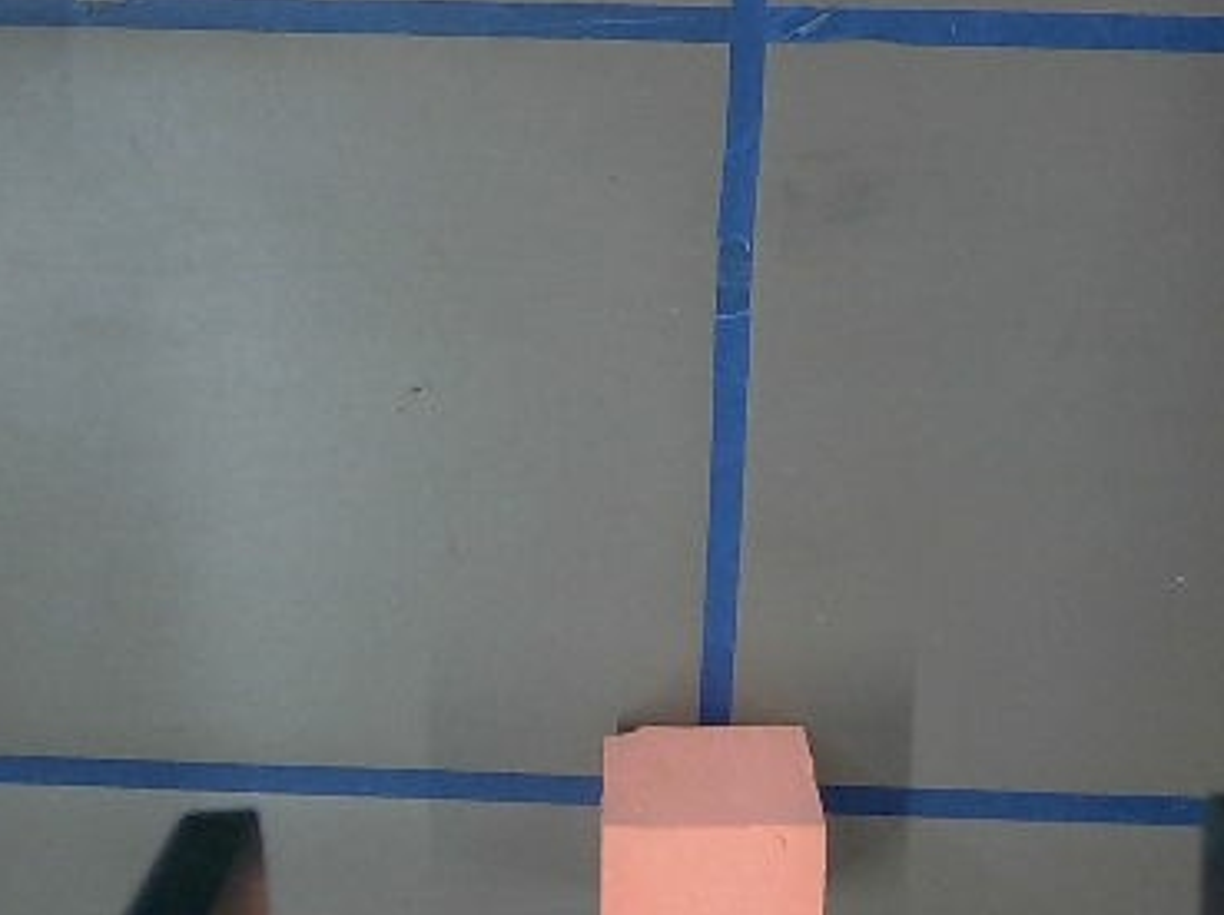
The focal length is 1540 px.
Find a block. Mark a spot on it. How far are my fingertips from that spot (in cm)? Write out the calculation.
Where the fingertips would meet: pixel (725, 841), depth ≈ 16.0 cm
Block: pixel (711, 810), depth ≈ 41.8 cm
Ahead = object depth - fingertip depth = 41.8 - 16.0 = 25.8 cm
Right of the fingertips ≈ 1.6 cm
Down from the fingertips ≈ 8.5 cm
Straight-line distance = √(ahead² + right² + down²) = √(25.8² + 1.6² + 8.5²) = 27.2 cm
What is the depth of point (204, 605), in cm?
46.4
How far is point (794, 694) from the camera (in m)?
0.466
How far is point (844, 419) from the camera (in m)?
0.450
